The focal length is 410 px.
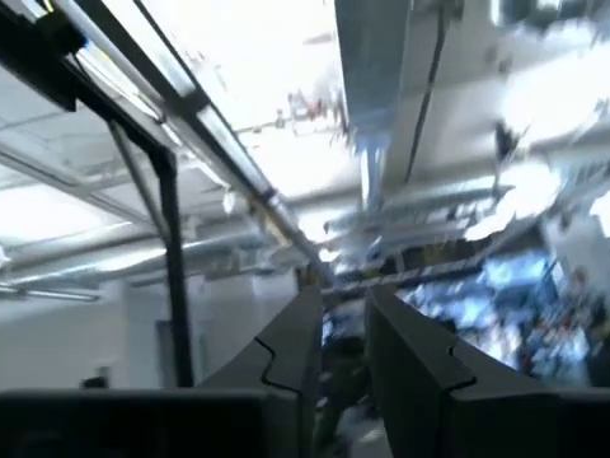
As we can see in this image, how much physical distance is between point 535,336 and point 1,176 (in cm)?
605.4

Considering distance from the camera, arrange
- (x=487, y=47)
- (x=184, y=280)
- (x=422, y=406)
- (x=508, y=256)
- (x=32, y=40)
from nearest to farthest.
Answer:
(x=422, y=406) → (x=32, y=40) → (x=184, y=280) → (x=487, y=47) → (x=508, y=256)

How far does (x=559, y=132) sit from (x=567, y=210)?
1618 mm

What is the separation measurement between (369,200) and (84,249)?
3531 mm

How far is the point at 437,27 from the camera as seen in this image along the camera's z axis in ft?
8.820

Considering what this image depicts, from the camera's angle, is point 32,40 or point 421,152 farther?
point 421,152

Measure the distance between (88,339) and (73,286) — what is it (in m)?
0.697

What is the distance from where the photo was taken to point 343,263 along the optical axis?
592.6 cm

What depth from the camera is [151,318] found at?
550.1 centimetres

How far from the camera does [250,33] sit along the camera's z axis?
2.505 meters

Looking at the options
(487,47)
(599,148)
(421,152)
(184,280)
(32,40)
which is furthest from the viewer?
(599,148)

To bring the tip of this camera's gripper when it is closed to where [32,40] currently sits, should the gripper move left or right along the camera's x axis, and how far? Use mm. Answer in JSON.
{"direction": "left", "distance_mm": 403}

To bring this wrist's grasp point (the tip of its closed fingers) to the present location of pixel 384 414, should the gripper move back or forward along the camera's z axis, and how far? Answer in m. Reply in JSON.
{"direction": "back", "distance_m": 0.024}

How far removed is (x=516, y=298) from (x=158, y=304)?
4.822 metres

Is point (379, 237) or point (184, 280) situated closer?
point (184, 280)

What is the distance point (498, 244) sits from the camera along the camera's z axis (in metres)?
5.809

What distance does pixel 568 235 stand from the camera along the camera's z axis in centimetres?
536.4

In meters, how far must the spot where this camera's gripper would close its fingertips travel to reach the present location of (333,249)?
5.793

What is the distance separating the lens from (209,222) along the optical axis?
17.285 feet

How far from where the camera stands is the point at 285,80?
2.973m

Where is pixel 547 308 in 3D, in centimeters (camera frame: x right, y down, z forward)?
(313.9, 103.0, 528.5)

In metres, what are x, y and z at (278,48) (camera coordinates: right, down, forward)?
(-0.166, -1.151, 2.659)

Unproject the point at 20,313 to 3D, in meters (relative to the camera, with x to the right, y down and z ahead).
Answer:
(-3.517, 1.048, 5.131)

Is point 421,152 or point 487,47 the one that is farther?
point 421,152

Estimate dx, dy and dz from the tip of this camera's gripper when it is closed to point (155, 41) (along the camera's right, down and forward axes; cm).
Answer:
(-48.5, -61.3, 120.7)

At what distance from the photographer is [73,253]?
16.725 feet

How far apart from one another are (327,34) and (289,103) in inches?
28.24
